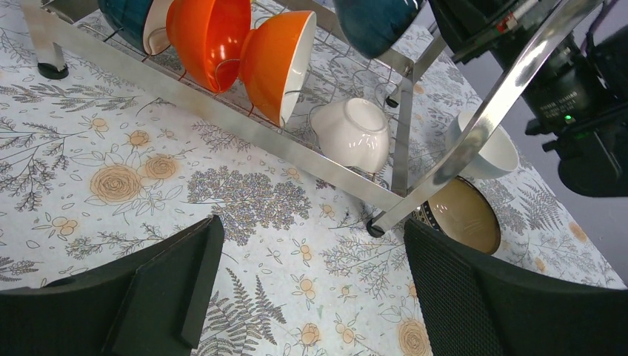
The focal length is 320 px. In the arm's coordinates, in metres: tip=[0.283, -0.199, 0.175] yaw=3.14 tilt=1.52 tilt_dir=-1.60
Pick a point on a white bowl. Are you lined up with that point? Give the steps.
White bowl: pixel (349, 122)
Spot straight below the gripper: (233, 309)
Error right in the image ≈ 0.075 m
Error up in the image ≈ 0.171 m
Image right, in the arm's axes = (cos(yaw), sin(yaw)) = (cos(3.14), sin(3.14)) = (-1.000, 0.002)
Image up, in the arm's axes = (-sin(yaw), cos(yaw)) = (-0.002, -1.000)
Move = error right × image right + error up × image up = 0.075 × (-1.000, 0.002) + 0.171 × (-0.002, -1.000) = (-0.075, -0.171) m
New position = tip + move = (0.283, -0.199) + (-0.075, -0.171) = (0.208, -0.370) m
Distance to move = √((-0.075)² + (-0.171)²) = 0.187 m
Lined up (within 0.02 m)? 0.187 ≥ 0.02, so no
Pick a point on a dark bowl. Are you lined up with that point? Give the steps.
Dark bowl: pixel (375, 20)
Spot straight below the gripper: (233, 309)
Error right in the image ≈ 0.063 m
Error up in the image ≈ 0.227 m
Image right, in the arm's axes = (cos(yaw), sin(yaw)) = (cos(3.14), sin(3.14)) = (-1.000, 0.002)
Image up, in the arm's axes = (-sin(yaw), cos(yaw)) = (-0.002, -1.000)
Move = error right × image right + error up × image up = 0.063 × (-1.000, 0.002) + 0.227 × (-0.002, -1.000) = (-0.063, -0.227) m
New position = tip + move = (0.283, -0.199) + (-0.063, -0.227) = (0.220, -0.426) m
Distance to move = √((-0.063)² + (-0.227)²) = 0.236 m
Lined up (within 0.02 m)? 0.236 ≥ 0.02, so no
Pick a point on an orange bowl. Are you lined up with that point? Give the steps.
Orange bowl: pixel (195, 38)
Spot straight below the gripper: (233, 309)
Error right in the image ≈ -0.086 m
Error up in the image ≈ 0.188 m
Image right, in the arm's axes = (cos(yaw), sin(yaw)) = (cos(3.14), sin(3.14)) = (-1.000, 0.002)
Image up, in the arm's axes = (-sin(yaw), cos(yaw)) = (-0.002, -1.000)
Move = error right × image right + error up × image up = -0.086 × (-1.000, 0.002) + 0.188 × (-0.002, -1.000) = (0.086, -0.188) m
New position = tip + move = (0.283, -0.199) + (0.086, -0.188) = (0.369, -0.387) m
Distance to move = √(0.086² + (-0.188)²) = 0.207 m
Lined up (within 0.02 m)? 0.207 ≥ 0.02, so no
